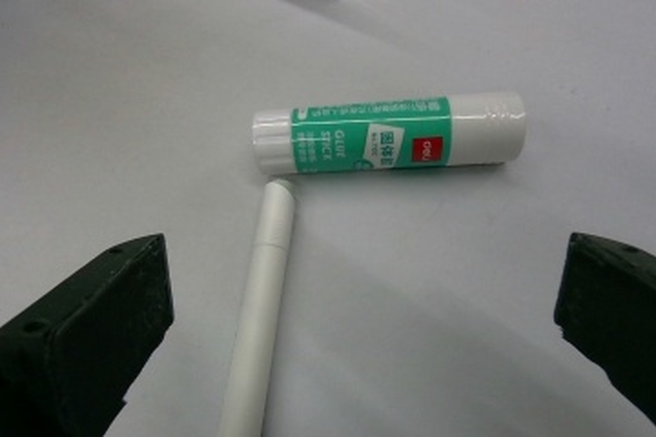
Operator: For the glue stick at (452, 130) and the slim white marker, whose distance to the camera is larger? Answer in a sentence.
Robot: The more distant is the glue stick.
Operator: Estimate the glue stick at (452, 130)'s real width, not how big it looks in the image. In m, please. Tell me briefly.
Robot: 0.024m or so.
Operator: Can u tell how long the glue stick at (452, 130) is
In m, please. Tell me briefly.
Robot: Around 0.096m, longest side.
